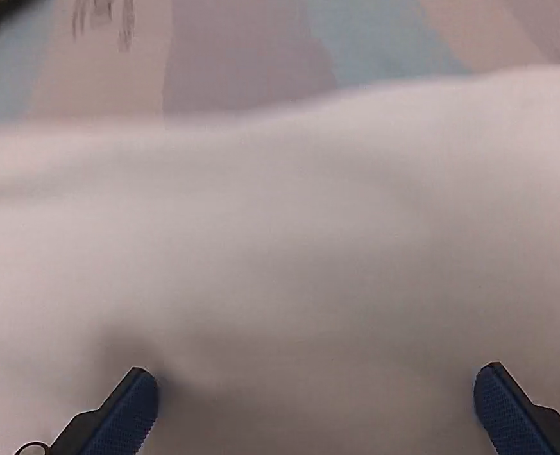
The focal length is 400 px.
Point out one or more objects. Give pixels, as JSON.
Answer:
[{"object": "large white garment", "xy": [287, 241]}]

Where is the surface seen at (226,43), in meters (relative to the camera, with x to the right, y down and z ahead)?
(-0.052, -0.171, 0.336)

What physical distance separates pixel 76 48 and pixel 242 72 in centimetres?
20.7

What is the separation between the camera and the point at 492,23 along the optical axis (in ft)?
1.242

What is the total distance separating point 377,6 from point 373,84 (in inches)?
5.70

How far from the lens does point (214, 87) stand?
305 millimetres

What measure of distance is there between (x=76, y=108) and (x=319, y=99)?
8.49 inches

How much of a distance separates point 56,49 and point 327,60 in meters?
0.301

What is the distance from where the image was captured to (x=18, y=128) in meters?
0.306

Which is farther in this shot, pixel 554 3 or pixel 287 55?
pixel 554 3

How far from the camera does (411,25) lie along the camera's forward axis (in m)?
0.352

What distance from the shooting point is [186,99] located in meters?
0.300

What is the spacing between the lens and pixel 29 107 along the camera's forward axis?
31.9 cm

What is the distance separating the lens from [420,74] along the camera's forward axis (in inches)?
12.11

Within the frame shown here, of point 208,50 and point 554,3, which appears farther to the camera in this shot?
point 554,3

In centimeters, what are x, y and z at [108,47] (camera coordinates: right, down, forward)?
(-18.1, -19.0, 35.4)

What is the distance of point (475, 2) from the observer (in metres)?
0.398
